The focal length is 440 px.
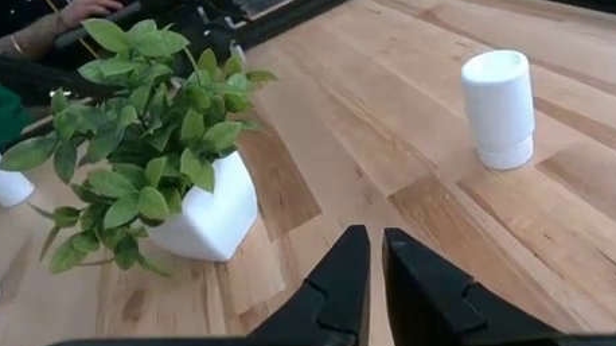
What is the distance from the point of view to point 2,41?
1.160 m

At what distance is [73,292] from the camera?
1.209ft

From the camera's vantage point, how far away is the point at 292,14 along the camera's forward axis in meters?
0.695

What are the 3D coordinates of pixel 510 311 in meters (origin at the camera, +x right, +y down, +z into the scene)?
(0.030, 0.020, 0.062)

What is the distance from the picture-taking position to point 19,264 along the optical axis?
441 mm

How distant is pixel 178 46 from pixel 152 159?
6.6 cm

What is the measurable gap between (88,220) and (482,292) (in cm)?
25.1

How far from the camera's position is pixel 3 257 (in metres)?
0.469

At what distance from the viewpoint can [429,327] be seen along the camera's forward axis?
0.068 meters

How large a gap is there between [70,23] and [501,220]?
1.206m

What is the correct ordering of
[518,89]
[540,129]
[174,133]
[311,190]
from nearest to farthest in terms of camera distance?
[518,89], [174,133], [540,129], [311,190]

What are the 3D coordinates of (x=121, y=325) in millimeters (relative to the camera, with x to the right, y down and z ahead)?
(-129, 106, 314)

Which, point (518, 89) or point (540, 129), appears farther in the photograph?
point (540, 129)

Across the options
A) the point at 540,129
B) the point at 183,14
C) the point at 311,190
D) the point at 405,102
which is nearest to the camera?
the point at 540,129

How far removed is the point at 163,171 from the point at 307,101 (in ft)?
0.821

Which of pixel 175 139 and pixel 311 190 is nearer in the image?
pixel 175 139

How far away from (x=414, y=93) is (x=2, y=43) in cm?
118.4

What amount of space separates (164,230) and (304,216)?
3.78 inches

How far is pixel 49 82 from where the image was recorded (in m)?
0.656

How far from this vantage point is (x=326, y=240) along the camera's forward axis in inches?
11.56

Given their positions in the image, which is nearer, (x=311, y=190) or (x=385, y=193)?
(x=385, y=193)

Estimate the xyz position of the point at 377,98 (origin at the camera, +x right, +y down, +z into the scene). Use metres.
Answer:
(0.067, -0.070, 0.413)

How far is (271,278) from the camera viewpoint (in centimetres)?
28.9
